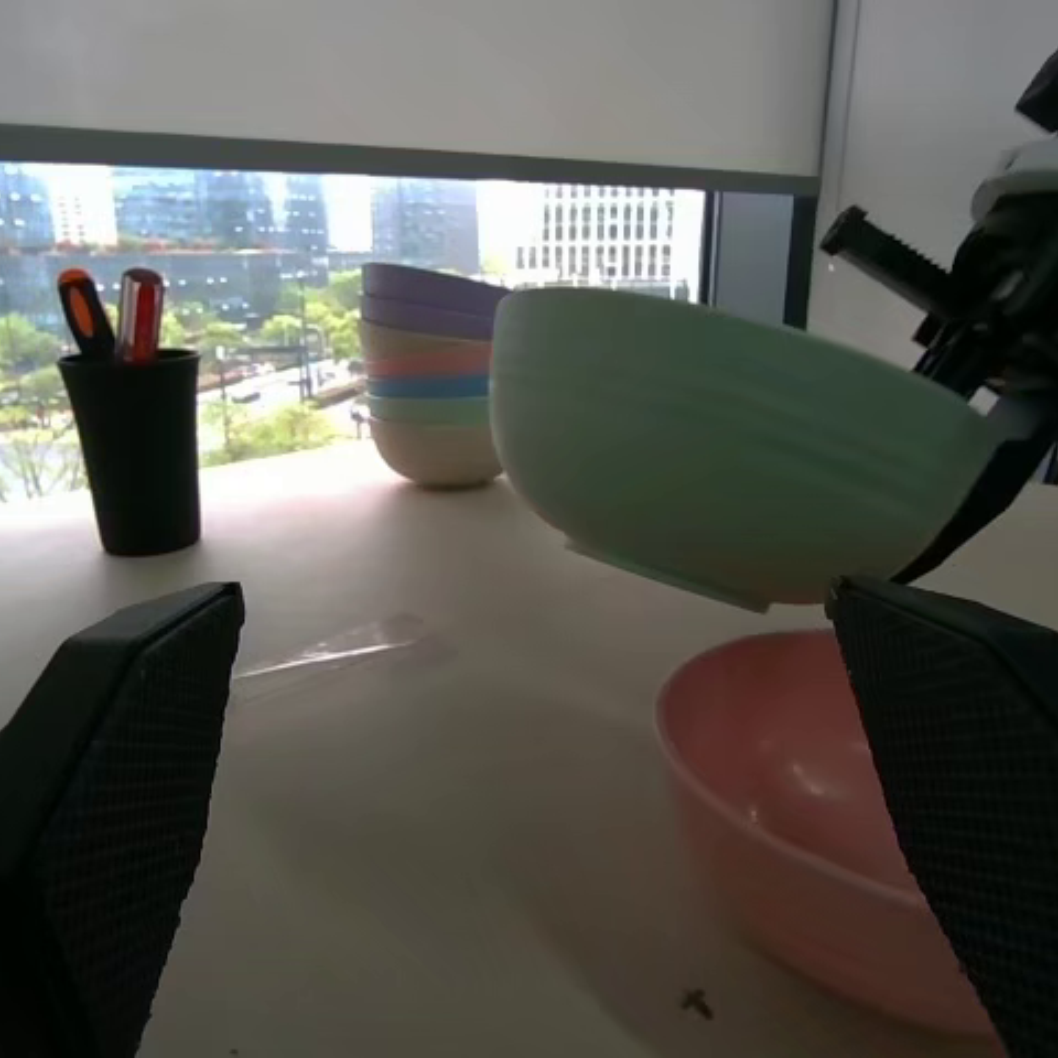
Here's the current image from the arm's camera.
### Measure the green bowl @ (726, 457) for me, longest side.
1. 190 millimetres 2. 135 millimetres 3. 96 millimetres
2

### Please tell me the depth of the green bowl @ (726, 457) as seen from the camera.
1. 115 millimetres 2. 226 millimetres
2

